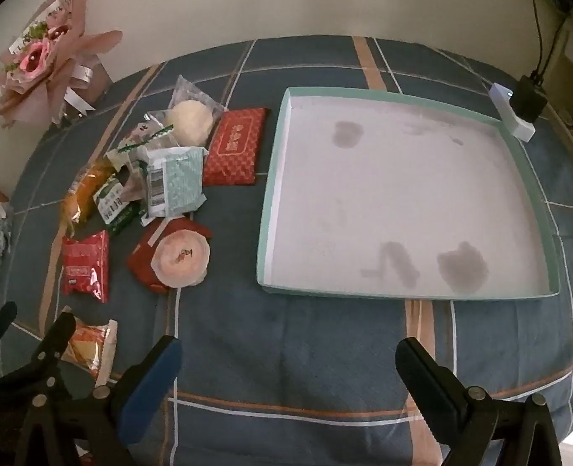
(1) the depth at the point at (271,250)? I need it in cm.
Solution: roughly 20.4 cm
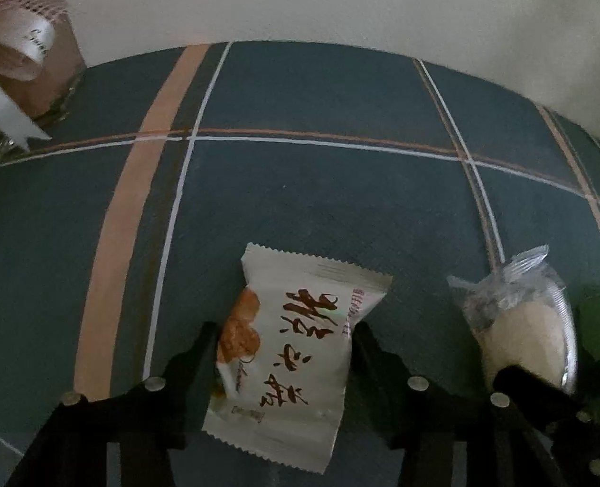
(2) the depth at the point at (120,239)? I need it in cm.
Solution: roughly 13.8 cm
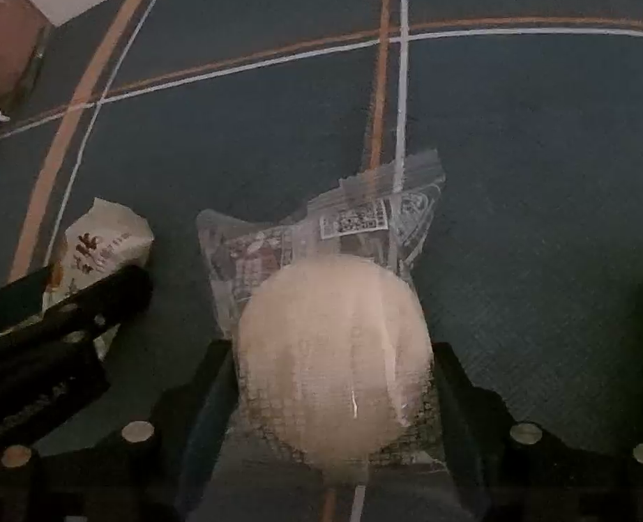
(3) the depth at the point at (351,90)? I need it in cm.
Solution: roughly 17.5 cm
